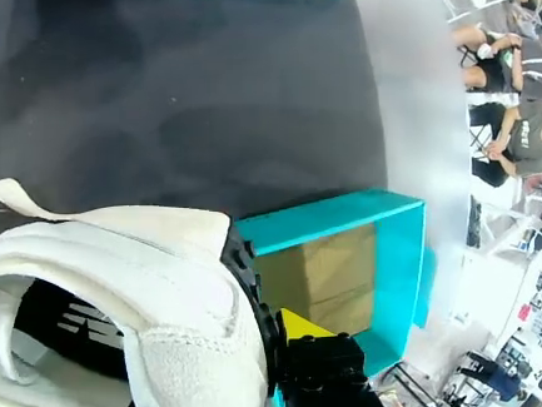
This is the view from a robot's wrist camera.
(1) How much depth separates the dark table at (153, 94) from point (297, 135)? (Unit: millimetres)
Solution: 84 millimeters
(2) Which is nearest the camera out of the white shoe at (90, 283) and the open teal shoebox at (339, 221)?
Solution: the white shoe
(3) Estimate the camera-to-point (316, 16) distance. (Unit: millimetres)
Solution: 399 millimeters
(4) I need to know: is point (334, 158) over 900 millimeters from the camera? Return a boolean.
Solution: false
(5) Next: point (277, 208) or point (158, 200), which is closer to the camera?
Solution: point (158, 200)
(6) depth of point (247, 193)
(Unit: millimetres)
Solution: 426 millimeters
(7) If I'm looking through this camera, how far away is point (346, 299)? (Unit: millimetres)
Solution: 537 millimeters
